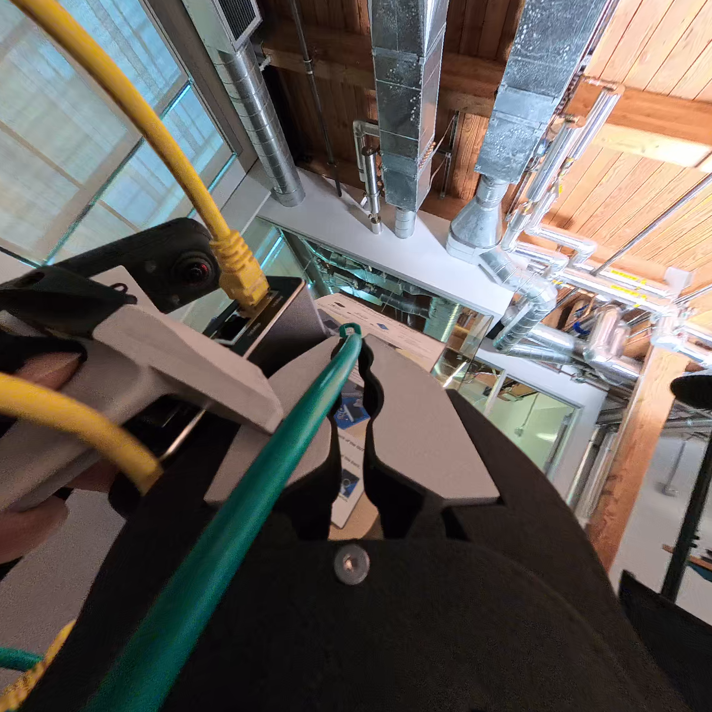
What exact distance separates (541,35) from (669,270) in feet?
8.00

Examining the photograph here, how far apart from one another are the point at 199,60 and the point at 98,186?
1.40 m

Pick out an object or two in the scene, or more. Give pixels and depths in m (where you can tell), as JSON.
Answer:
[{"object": "green cord", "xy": [269, 462]}, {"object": "yellow plug", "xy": [243, 269], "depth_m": 0.106}, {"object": "printed instruction sheet", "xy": [404, 339], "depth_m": 0.613}, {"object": "switch", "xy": [277, 331], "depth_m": 0.112}]

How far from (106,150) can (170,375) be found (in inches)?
133.99

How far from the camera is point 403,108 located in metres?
1.85

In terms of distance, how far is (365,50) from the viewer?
2.20m

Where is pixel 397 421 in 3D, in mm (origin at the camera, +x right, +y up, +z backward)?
(12, -18, -84)

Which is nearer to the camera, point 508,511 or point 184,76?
point 508,511

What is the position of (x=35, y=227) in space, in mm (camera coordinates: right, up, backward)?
(-2351, 944, -2194)

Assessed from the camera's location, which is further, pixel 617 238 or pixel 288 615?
pixel 617 238

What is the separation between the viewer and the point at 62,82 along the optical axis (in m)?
2.00

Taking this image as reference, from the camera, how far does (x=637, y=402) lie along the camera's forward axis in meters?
2.44

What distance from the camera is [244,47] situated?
2.11 meters

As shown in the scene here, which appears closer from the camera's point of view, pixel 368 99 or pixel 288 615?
pixel 288 615

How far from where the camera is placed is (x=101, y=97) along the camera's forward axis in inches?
86.73

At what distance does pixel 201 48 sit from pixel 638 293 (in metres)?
4.15

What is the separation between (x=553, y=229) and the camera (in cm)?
248.7

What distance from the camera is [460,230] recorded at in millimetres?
2661
